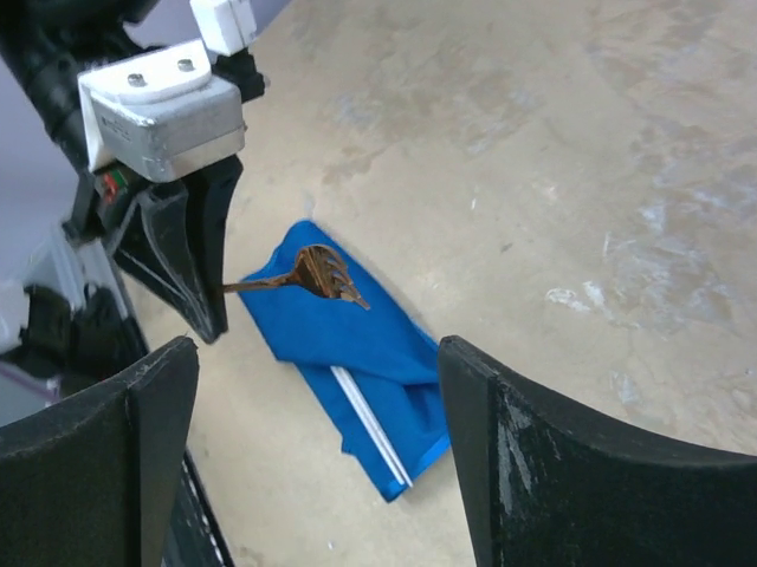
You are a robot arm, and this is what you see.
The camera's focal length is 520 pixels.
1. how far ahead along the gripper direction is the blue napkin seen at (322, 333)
about 0.176 meters
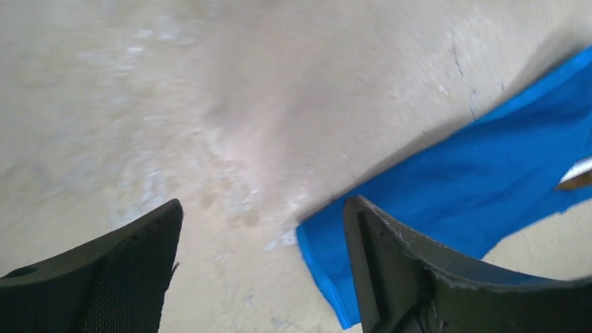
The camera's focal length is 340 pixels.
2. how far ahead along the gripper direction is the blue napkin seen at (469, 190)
about 0.058 meters
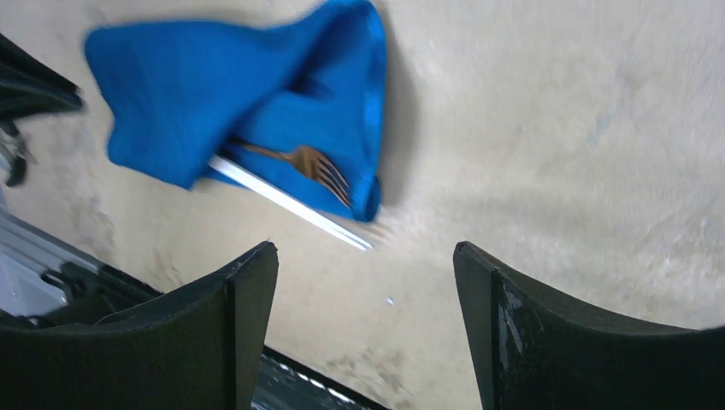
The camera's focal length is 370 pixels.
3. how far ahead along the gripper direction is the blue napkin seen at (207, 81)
about 0.127 meters
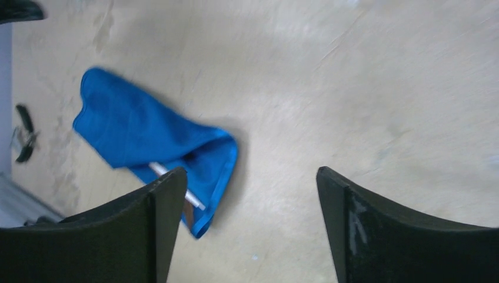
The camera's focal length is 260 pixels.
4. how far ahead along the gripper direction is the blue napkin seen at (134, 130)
about 0.128 meters
